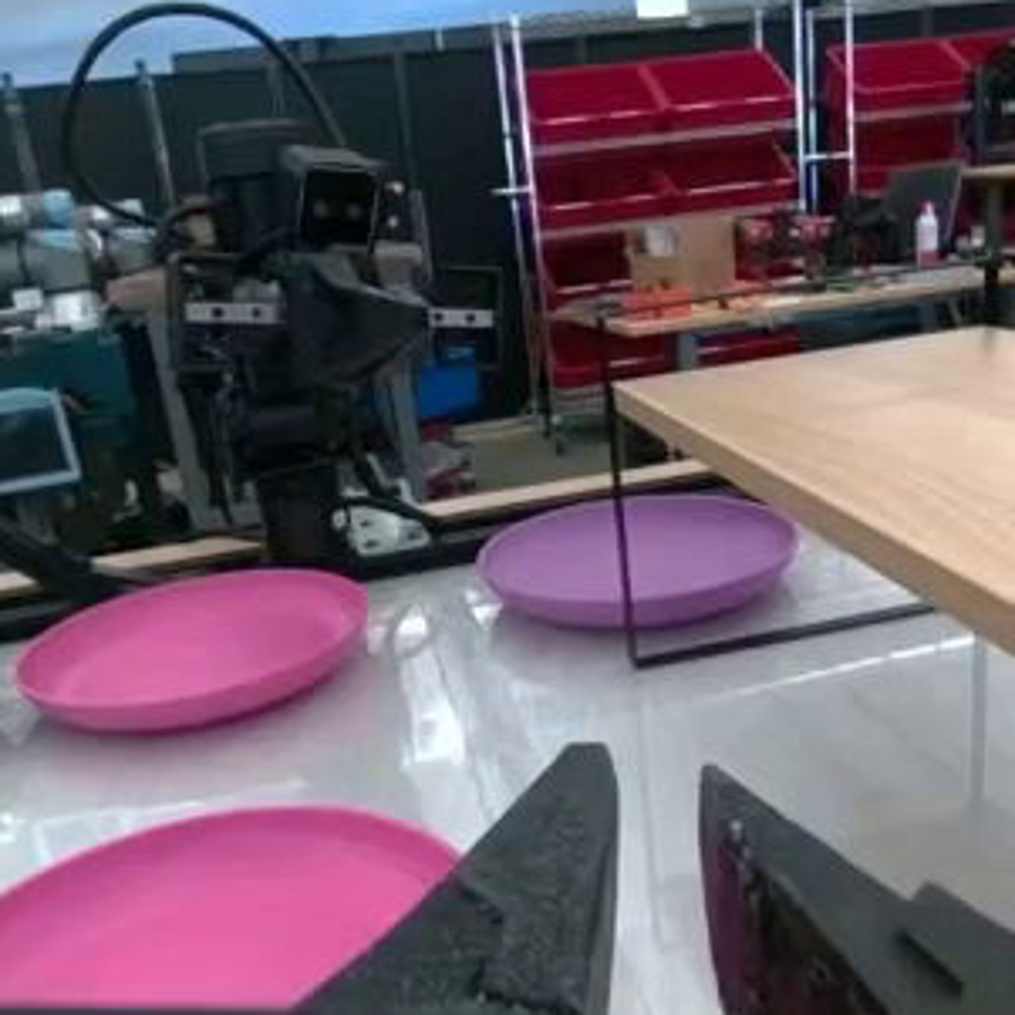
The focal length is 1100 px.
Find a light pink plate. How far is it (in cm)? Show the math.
Location: (173, 659)
Opposite edges: (28, 693), (365, 609)
Size in pixels = √((365 - 28)² + (693 - 609)²) = 347 px
Real size ≈ 17.8 cm
Distance = focal length × real size / size in pixels = 1100 × 17.8 / 347 = 56.4 cm
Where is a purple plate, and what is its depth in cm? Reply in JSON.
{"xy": [713, 544], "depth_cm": 67.3}
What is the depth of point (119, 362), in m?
2.415
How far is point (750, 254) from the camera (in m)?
3.143
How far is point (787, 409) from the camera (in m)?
0.411
